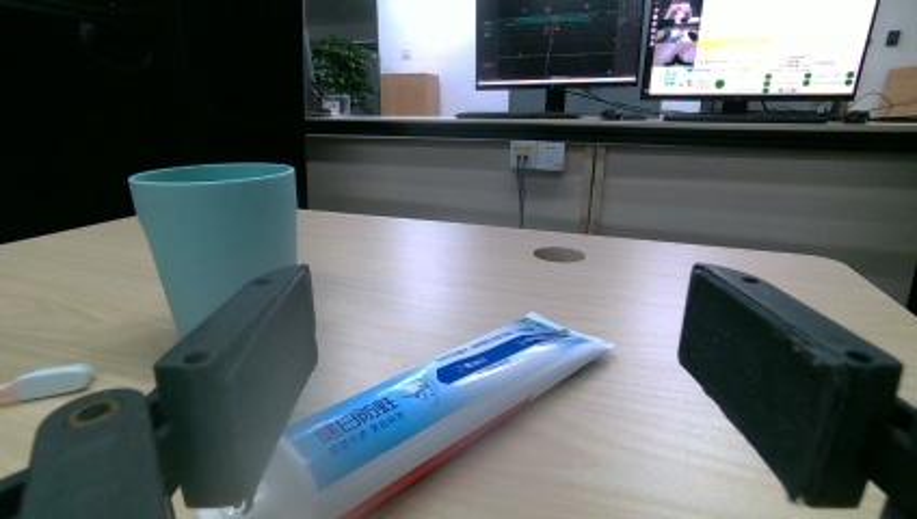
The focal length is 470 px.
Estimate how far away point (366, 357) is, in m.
0.27
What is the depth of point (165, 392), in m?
0.06
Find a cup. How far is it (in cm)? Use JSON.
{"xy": [215, 208], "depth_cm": 23.6}
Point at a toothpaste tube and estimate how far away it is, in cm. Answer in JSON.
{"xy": [362, 448], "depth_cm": 15.3}
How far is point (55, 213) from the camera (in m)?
1.17
